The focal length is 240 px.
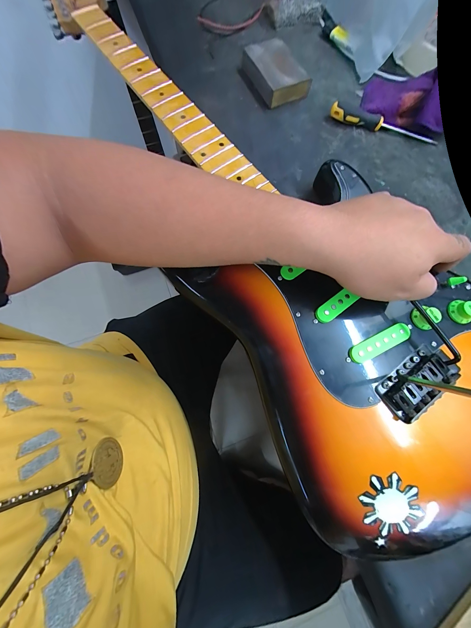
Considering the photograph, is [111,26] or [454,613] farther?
[111,26]

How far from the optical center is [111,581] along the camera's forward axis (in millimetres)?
174

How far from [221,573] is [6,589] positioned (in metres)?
0.34

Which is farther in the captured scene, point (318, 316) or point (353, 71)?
point (353, 71)

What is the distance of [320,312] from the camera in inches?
9.77

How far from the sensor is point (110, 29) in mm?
353

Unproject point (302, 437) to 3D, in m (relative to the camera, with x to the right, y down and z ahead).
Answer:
(0.063, 0.117, 0.226)

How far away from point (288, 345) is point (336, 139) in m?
0.35

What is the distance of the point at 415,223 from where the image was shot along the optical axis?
0.20m

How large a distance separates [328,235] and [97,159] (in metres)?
0.18

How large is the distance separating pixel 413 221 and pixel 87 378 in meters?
0.33

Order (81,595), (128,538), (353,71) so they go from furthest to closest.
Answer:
(353,71) → (128,538) → (81,595)

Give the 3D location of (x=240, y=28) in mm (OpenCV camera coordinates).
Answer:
(8, -514, 431)

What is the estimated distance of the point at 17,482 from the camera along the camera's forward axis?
0.15 metres

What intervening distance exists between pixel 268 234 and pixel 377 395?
18.7 cm

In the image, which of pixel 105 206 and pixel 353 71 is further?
pixel 353 71

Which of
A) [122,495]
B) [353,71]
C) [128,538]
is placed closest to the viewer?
[128,538]

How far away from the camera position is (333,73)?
1.336 feet

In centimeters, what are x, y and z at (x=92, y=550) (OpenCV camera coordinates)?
(-11.4, 18.8, 19.0)

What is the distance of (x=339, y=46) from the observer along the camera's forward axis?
1.392ft

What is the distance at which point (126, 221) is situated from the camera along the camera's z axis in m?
0.19

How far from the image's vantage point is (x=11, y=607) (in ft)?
0.43

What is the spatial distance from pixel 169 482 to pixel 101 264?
0.92m
